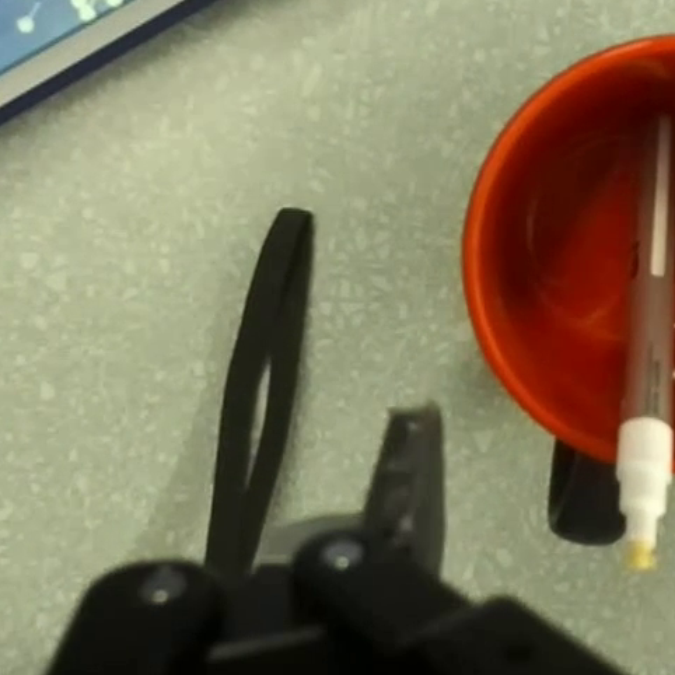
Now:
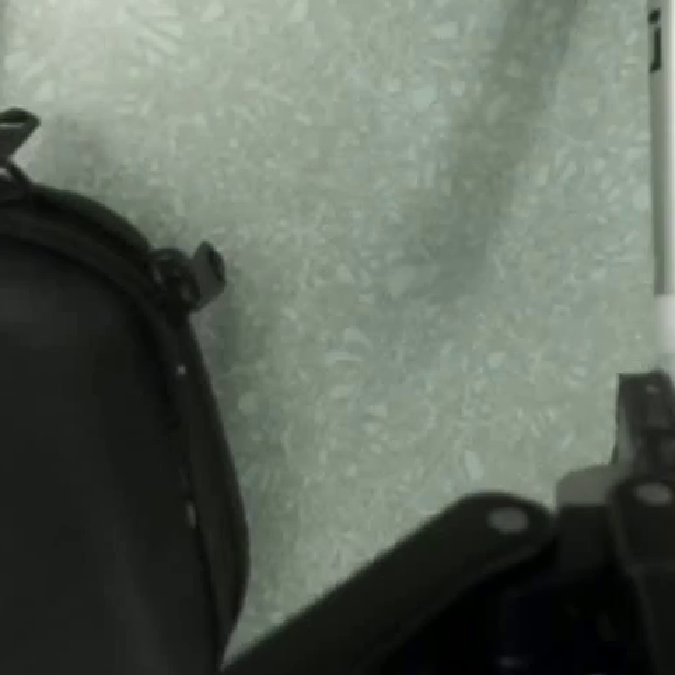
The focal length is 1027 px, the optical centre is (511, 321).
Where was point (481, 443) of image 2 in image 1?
out of view
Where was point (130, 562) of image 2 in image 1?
out of view
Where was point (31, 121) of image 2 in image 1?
hidden
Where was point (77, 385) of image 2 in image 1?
out of view
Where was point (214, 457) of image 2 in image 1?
out of view
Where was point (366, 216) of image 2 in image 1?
out of view
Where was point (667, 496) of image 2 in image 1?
on the gripper
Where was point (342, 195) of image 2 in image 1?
out of view
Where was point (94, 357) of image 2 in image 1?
out of view
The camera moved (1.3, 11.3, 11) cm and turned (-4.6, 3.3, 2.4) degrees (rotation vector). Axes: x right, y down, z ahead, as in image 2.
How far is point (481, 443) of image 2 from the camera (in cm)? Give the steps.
In image 1: out of view, so can't triangulate
Estimated depth: about 22.5 cm
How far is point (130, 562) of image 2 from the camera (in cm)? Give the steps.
In image 1: out of view, so can't triangulate
Estimated depth: about 17.0 cm
